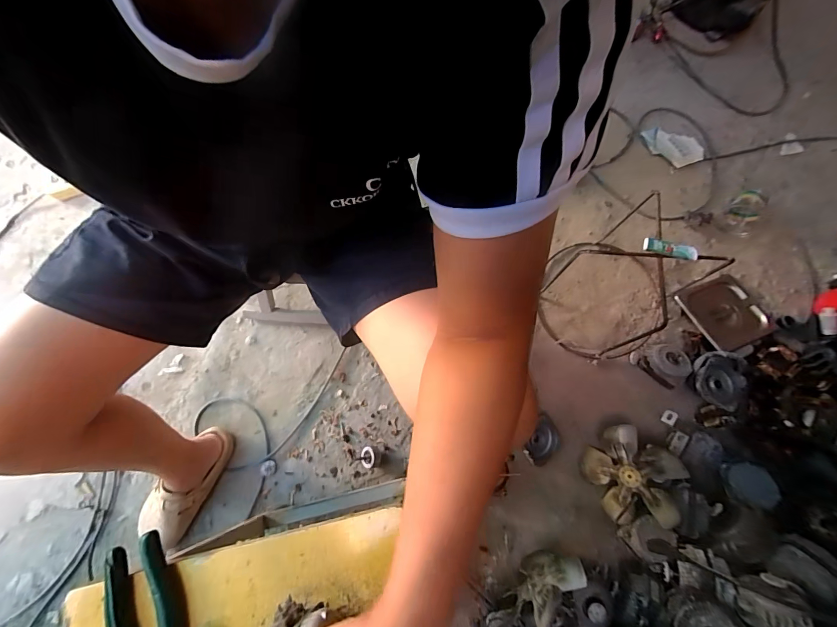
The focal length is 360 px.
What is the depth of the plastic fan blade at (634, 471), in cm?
70.8
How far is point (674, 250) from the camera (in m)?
0.584
